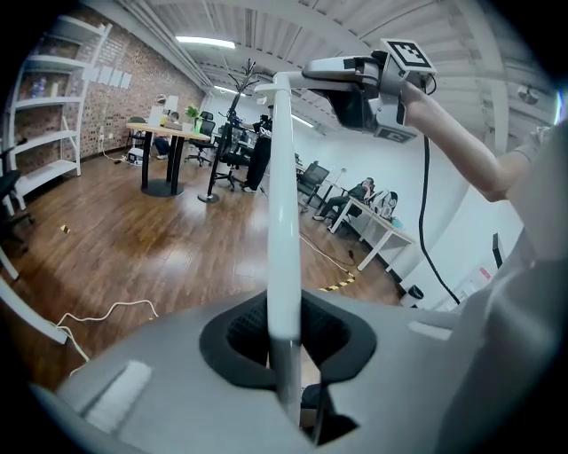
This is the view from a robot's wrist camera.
Input: Please tell me whether the spot at (406, 183) or the spot at (389, 137) is farther from the camera.
Options: the spot at (406, 183) | the spot at (389, 137)
Output: the spot at (406, 183)
Input: What's nearer the camera in this picture, the spot at (366, 282) or the spot at (398, 144)?
Options: the spot at (366, 282) | the spot at (398, 144)
Output: the spot at (366, 282)
Input: How far are the spot at (356, 211) and the spot at (366, 282) from each other?
Options: 2.2 feet | 4.7 feet
Output: 4.7 feet
Input: The spot at (356, 211) is how far from the camera?
Options: 34.2 feet | 16.7 feet | 8.1 feet | 4.0 feet
Output: 8.1 feet
Input: Work out how far the spot at (302, 189) is from the spot at (406, 183).
Options: 1.0 feet | 7.1 feet | 1.9 feet | 3.7 feet
Output: 7.1 feet
Input: What distance separates the spot at (405, 223) from the spot at (398, 144)?
Options: 11.3 feet | 6.0 feet
Output: 6.0 feet
